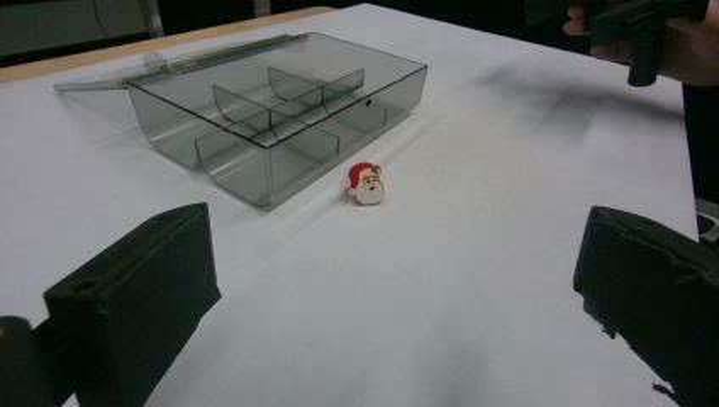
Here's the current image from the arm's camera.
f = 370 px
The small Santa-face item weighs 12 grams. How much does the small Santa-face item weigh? 12 grams
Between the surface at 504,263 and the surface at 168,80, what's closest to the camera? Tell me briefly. Looks like the surface at 504,263.
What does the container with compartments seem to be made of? It seems to be made of clear, grey-tinted plastic.
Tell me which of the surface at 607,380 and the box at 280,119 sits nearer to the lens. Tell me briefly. The surface at 607,380, by the look of it.
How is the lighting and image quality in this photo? The photo is rather dim and slightly grainy, with soft shadows on the white surface.
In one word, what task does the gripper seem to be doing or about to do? Grasping
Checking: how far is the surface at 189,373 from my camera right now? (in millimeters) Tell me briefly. 139 millimeters or so.
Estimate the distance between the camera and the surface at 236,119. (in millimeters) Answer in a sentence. The camera is 284 millimeters from the surface at 236,119.
